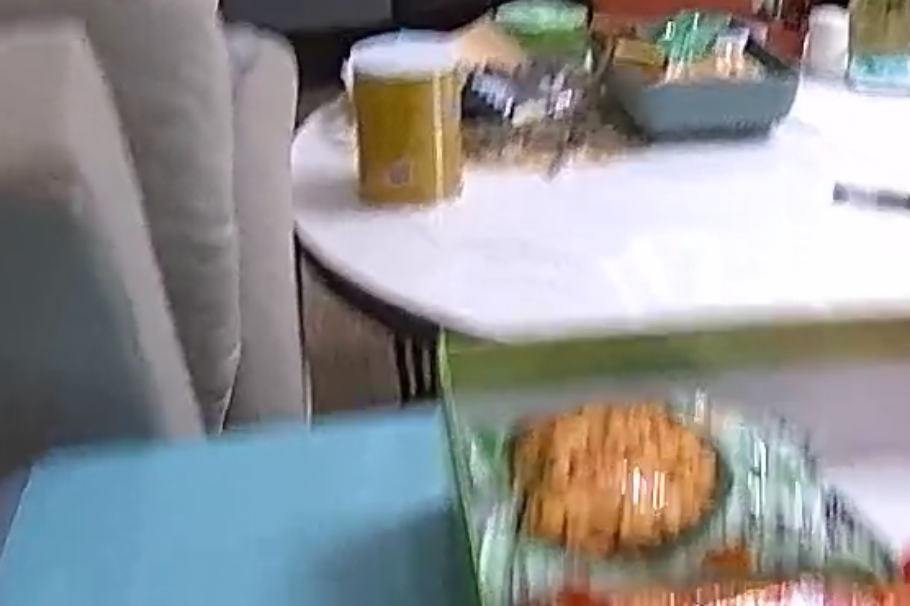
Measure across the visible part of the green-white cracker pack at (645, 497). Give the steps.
Real size: about 11.6 cm
Opposite edges: (468, 512), (828, 483)
Size in the image = sqrt((828 - 468)^2 + (512 - 483)^2) = 361 px
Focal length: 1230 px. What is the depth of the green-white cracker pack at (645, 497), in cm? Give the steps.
Depth = focal length * real size / size in the image = 1230 * 11.6 / 361 = 39.5 cm
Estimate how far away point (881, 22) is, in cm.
121.3
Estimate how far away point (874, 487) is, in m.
0.464
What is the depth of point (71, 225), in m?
0.388
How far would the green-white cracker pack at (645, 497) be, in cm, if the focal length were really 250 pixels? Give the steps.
Depth = focal length * real size / size in the image = 250 * 11.6 / 361 = 8.0 cm
